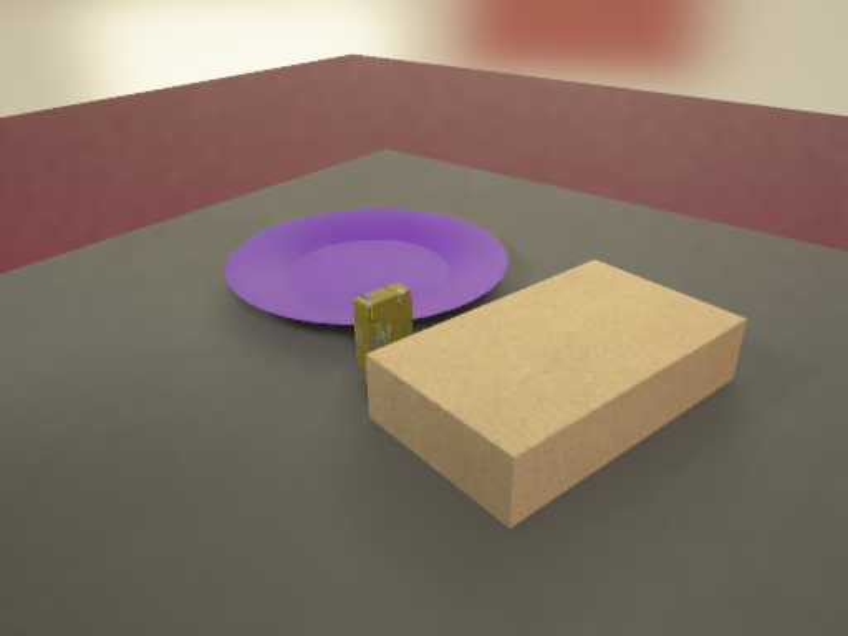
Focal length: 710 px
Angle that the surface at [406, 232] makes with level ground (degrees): 17 degrees
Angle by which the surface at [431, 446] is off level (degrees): 90 degrees
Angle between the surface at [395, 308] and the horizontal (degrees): 90 degrees
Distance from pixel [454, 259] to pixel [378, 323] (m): 0.180 meters
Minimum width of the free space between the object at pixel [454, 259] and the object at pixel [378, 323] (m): 0.006 meters
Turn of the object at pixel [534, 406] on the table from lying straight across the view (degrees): 39 degrees
